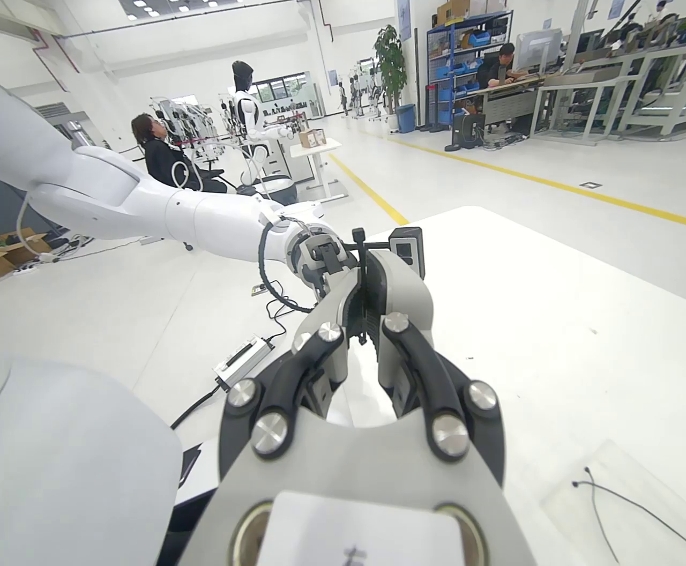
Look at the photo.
Point x=489, y=45 lies at roughly 4.04 meters from the camera.
Point x=517, y=201 lies at roughly 2.15 meters from the camera.
Point x=549, y=507 lies at roughly 0.25 meters from the camera.
Point x=181, y=503 lies at roughly 0.55 meters from the camera.
Point x=508, y=28 lies at roughly 4.00 meters from the camera.
